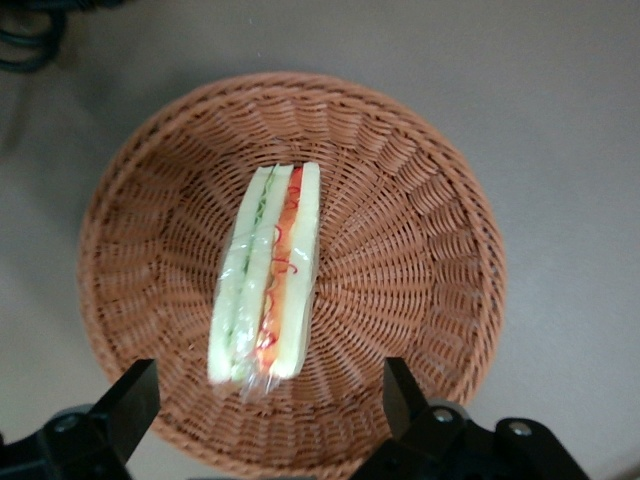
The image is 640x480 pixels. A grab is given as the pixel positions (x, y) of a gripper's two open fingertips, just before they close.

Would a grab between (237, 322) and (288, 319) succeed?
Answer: No

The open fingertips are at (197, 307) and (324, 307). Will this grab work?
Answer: Yes

